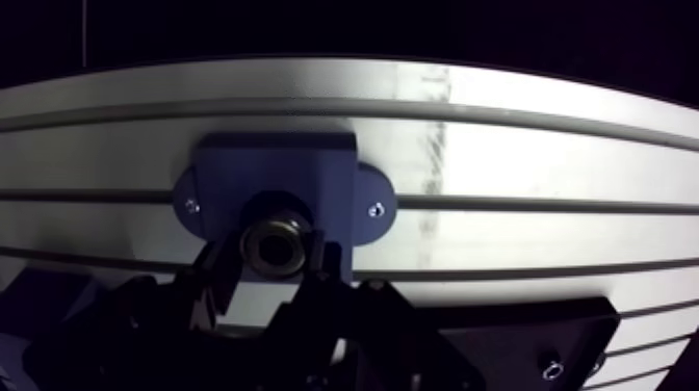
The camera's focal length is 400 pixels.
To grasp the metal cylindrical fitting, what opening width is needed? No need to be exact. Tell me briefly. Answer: The metal cylindrical fitting: about 3 cm.
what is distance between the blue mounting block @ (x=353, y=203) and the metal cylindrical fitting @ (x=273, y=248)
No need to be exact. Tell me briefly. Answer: Close to 4 cm.
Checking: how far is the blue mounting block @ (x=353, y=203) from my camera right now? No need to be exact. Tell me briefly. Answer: Around 18 cm.
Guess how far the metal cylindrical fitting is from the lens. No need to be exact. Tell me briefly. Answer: The camera is 18 cm from the metal cylindrical fitting.
